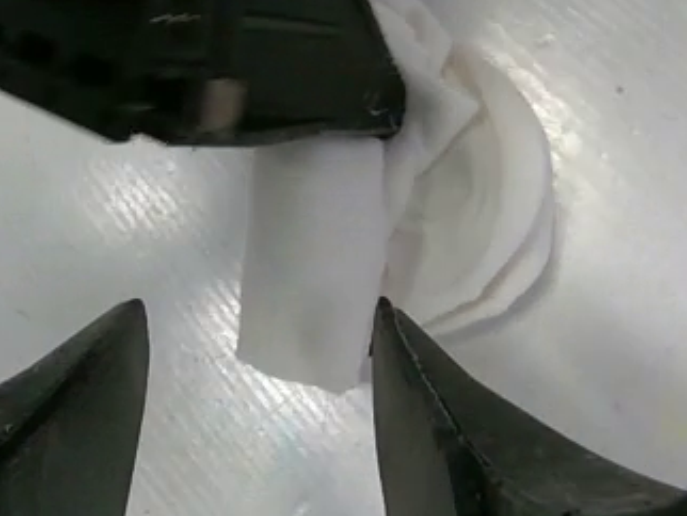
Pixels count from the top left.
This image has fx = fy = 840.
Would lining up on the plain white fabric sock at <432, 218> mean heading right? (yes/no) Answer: yes
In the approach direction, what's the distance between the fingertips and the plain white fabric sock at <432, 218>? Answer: 67 mm
